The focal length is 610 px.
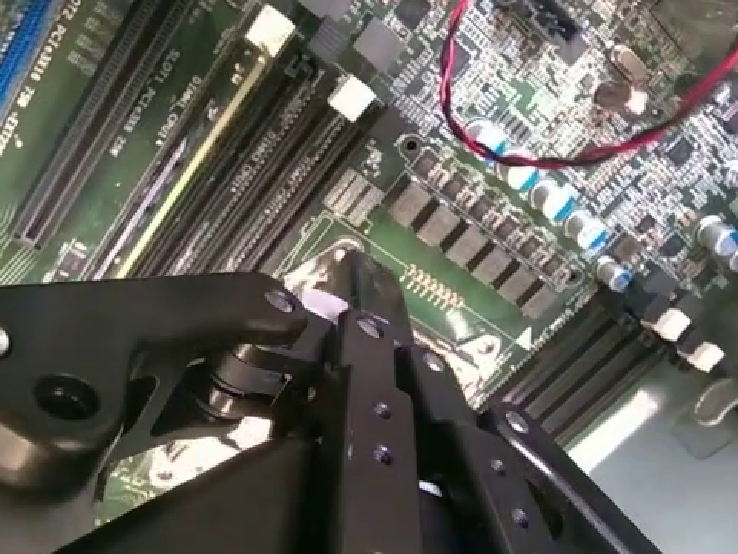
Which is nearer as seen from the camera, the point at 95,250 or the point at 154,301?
the point at 154,301

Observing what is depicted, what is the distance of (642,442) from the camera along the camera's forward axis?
0.676 ft

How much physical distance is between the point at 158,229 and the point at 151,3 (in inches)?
1.96

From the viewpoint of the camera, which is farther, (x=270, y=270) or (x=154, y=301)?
(x=270, y=270)

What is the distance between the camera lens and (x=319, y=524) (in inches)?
2.65

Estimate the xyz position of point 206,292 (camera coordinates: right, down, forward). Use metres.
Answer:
(-0.027, 0.003, 0.099)

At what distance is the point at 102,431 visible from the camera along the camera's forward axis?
65 mm

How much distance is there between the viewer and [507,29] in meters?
0.142

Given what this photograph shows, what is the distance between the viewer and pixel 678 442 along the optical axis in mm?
197

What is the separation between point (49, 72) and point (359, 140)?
6.9 cm

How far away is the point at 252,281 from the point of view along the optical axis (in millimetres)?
110

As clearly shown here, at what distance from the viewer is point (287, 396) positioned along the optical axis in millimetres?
108

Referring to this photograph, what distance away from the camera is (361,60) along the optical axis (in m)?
0.136

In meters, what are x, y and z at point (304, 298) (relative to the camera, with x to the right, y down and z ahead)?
(-0.013, 0.005, 0.125)

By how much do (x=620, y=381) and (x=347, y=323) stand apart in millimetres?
128

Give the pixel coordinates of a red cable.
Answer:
(605, 152)

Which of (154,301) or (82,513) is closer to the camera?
(82,513)

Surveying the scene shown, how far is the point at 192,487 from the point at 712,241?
16.2 centimetres
